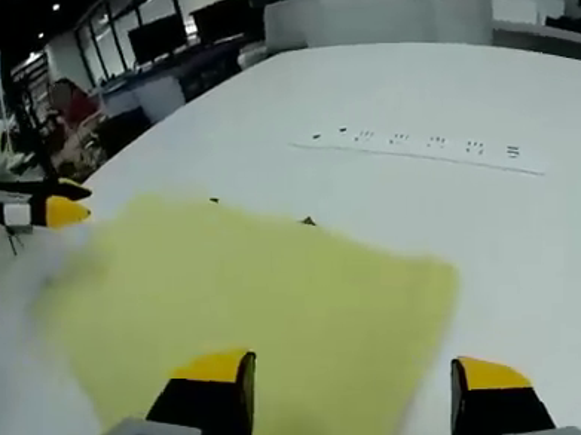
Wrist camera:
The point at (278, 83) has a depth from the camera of 63.2 cm.
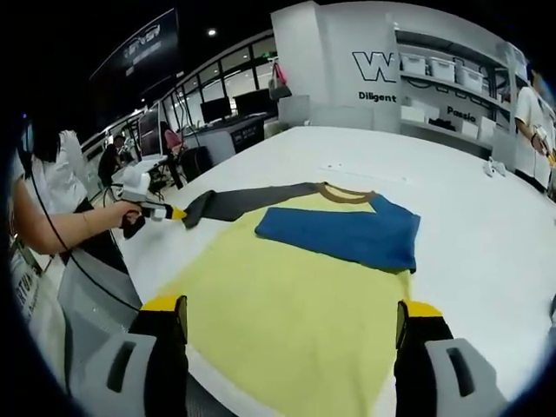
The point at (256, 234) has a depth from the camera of 34.6 cm.
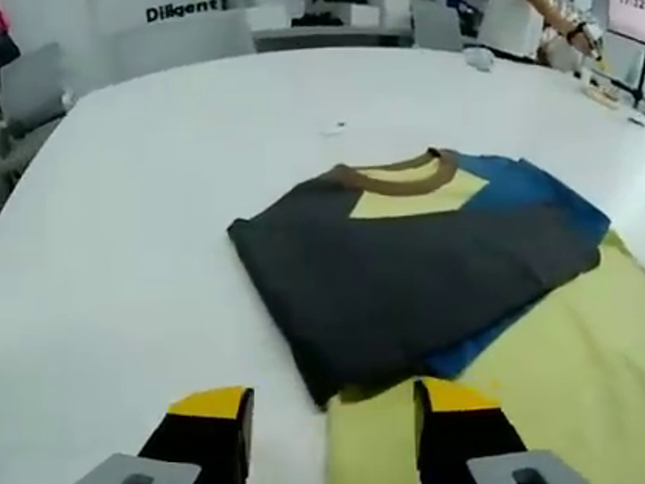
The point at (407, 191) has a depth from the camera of 29.3 cm.
